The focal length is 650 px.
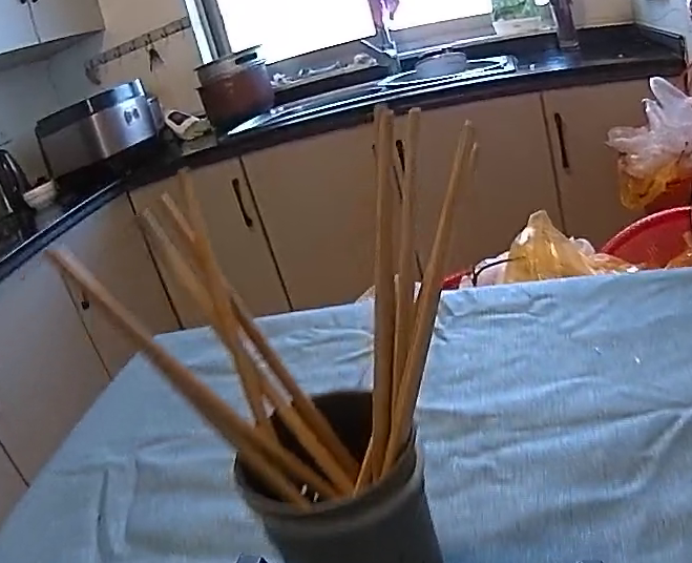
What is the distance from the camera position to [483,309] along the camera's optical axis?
1.820 feet

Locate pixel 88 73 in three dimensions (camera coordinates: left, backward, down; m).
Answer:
(0.935, -2.139, -0.785)

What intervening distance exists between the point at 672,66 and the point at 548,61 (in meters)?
0.318

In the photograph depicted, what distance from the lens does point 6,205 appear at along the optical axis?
68.74 inches

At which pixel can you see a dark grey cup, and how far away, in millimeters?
(354,541), 246 millimeters

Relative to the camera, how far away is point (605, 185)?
4.622 feet

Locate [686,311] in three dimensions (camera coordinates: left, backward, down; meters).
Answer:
(-0.274, -0.472, 0.016)

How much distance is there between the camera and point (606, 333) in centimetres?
47.2

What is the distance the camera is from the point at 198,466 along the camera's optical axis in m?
0.456

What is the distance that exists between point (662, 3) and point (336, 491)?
150.0 centimetres

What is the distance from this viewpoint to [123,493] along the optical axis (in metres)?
0.449

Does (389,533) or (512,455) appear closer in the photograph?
(389,533)

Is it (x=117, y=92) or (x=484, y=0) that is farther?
(x=484, y=0)

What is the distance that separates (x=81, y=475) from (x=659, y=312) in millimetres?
495

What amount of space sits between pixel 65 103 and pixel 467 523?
2324 mm

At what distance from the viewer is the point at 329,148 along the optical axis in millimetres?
1532

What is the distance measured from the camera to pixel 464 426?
16.33 inches

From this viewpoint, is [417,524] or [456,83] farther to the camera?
[456,83]
